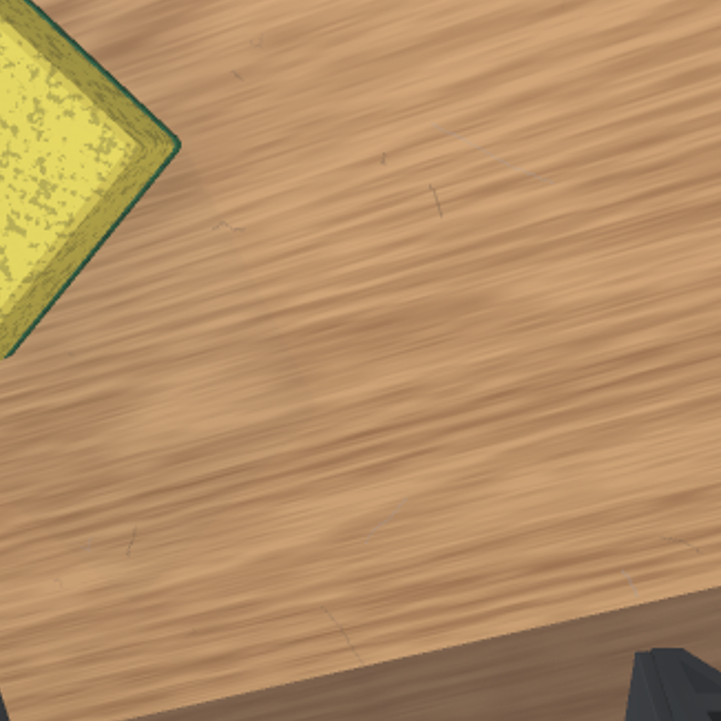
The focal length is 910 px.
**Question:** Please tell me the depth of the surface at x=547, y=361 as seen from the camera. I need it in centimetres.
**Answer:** 28.6 centimetres

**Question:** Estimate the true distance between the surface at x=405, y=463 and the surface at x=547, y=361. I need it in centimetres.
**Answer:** 5.8 centimetres

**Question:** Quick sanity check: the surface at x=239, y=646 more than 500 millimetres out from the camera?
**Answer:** No

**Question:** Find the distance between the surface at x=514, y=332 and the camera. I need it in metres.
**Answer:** 0.285 metres

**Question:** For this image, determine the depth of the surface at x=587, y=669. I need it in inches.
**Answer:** 12.3 inches

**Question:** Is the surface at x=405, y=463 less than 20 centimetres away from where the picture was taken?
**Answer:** No

